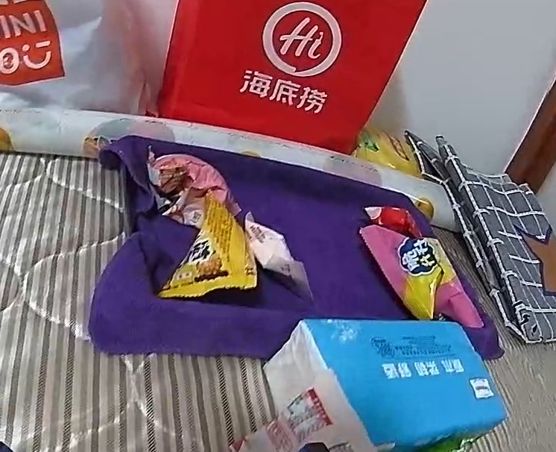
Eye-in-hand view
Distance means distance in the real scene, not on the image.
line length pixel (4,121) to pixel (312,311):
312 millimetres.
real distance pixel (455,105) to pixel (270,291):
561 millimetres.
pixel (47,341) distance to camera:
243 millimetres.
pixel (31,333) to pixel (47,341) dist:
12 millimetres.
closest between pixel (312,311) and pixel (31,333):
Pixel (31,333).
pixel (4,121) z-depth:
351 millimetres.
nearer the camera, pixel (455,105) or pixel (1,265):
Pixel (1,265).
